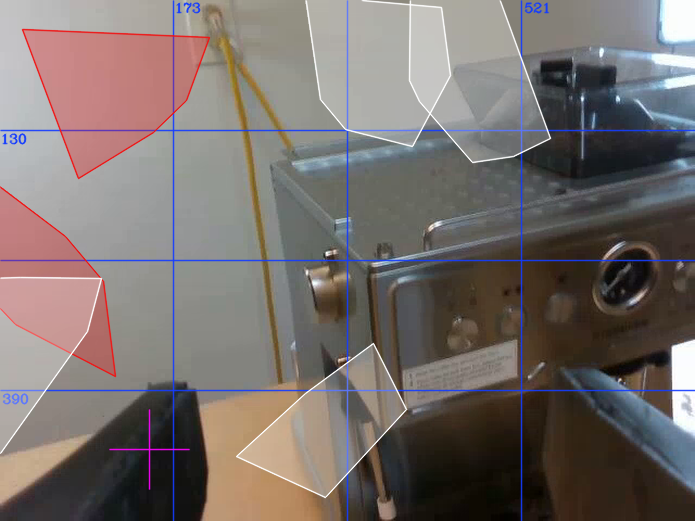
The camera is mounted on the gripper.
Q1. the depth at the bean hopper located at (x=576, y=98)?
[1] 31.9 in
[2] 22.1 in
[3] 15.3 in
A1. [3] 15.3 in

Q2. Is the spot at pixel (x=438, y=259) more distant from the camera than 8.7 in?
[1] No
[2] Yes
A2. [2] Yes

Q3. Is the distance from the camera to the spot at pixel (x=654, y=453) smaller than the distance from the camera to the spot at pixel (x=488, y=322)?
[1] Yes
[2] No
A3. [1] Yes

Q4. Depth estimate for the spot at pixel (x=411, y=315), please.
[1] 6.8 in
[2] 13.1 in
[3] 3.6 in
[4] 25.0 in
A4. [2] 13.1 in

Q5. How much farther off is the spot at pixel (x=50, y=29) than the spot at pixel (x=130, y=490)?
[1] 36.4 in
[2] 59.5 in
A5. [1] 36.4 in

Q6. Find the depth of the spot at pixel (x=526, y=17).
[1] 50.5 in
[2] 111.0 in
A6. [1] 50.5 in

